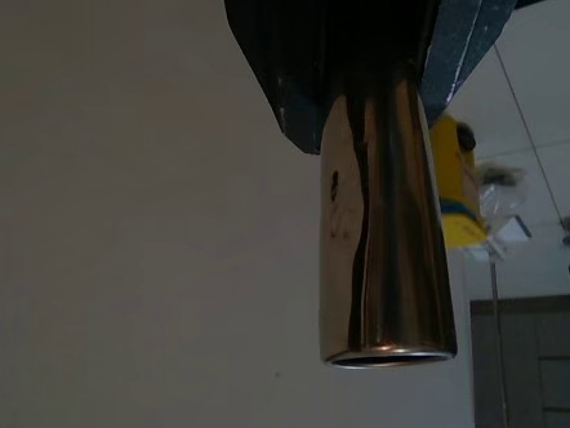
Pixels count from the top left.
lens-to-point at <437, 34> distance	7 cm
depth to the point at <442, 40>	7 cm
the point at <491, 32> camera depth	7 cm
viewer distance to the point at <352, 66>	7 cm
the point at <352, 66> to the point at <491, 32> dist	2 cm
